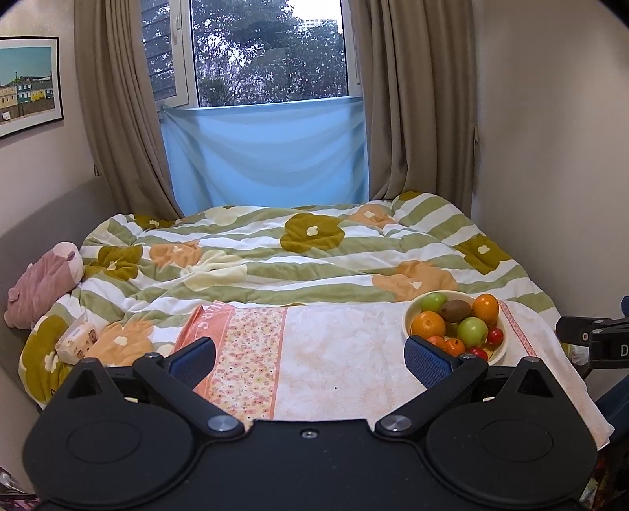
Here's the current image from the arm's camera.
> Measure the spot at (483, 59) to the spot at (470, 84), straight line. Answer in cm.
roughly 17.8cm
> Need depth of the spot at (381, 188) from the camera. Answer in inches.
roughly 58.3in
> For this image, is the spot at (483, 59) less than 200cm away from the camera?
yes
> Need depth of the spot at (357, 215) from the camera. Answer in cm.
roughly 132.6cm
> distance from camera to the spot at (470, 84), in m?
roughly 1.140m
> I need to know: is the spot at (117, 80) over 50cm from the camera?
yes
